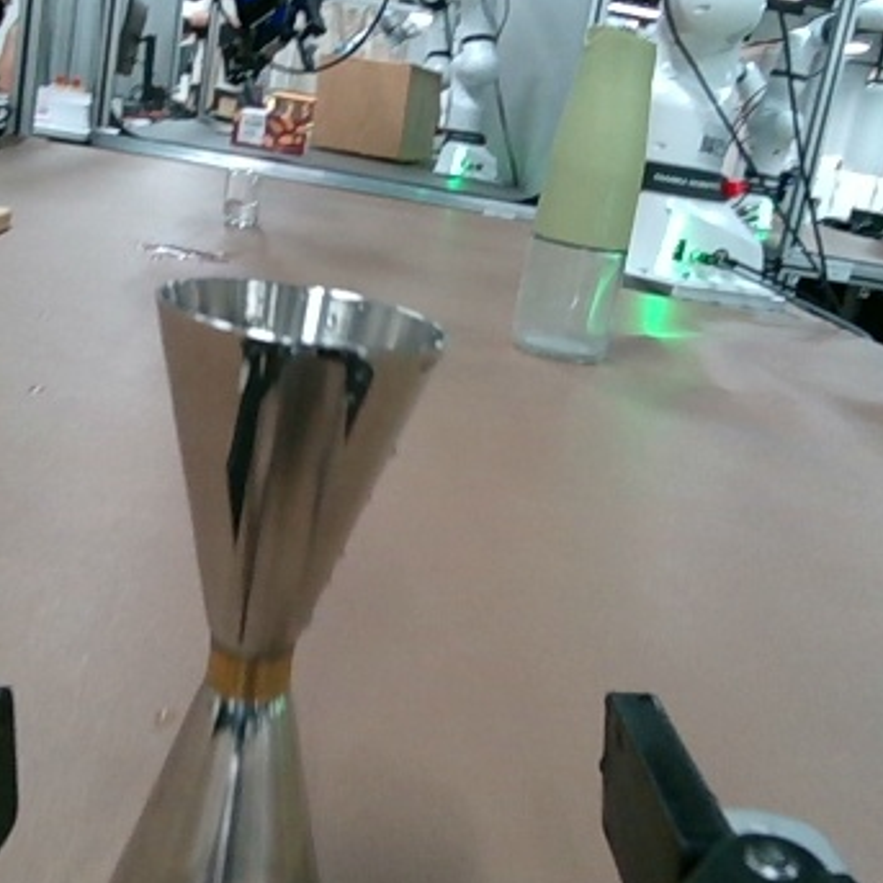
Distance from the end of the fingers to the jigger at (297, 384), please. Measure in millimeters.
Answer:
58 mm
